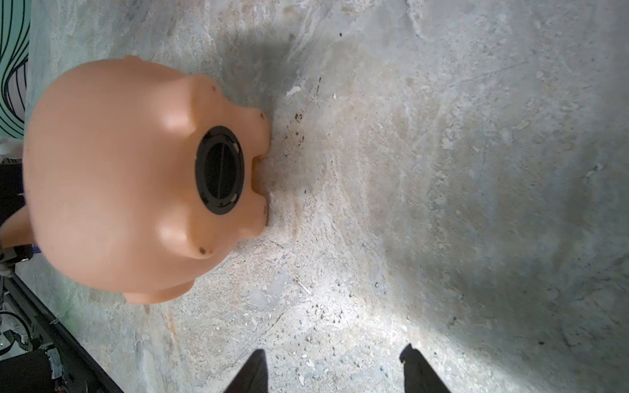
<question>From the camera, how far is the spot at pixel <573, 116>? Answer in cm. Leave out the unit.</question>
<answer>10.7</answer>
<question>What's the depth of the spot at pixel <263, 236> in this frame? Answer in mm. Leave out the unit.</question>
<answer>192</answer>
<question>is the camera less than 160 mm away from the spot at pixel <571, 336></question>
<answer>Yes</answer>
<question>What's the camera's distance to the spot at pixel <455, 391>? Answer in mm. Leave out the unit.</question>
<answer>125</answer>
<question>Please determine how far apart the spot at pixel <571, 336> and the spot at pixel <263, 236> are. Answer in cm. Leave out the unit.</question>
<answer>16.5</answer>
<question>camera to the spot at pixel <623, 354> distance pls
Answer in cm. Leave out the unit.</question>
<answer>9.6</answer>
